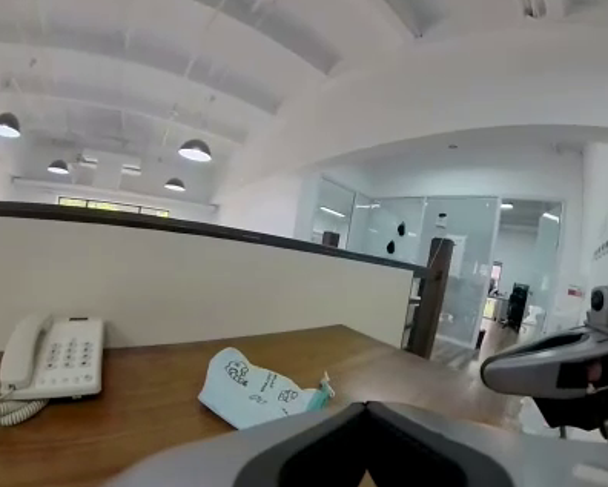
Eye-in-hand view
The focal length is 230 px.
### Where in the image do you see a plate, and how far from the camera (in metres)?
No plate in this image.

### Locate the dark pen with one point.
Not visible.

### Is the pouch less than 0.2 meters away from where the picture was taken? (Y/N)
N.

